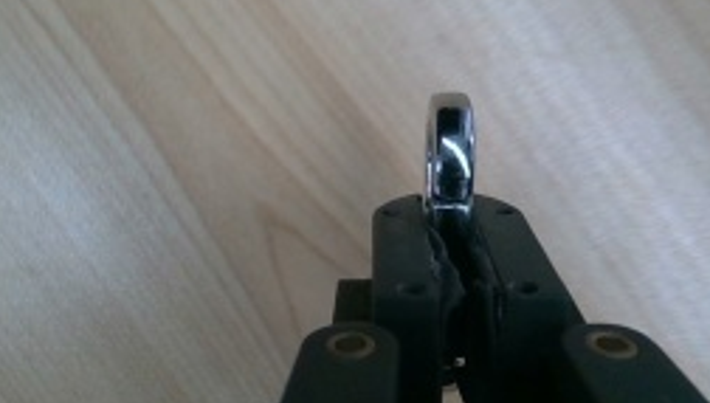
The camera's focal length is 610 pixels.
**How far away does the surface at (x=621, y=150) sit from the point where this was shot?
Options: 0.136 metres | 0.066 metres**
0.136 metres

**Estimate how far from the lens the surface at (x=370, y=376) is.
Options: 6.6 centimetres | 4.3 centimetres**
6.6 centimetres

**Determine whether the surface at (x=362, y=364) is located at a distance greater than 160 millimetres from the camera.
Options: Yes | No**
No

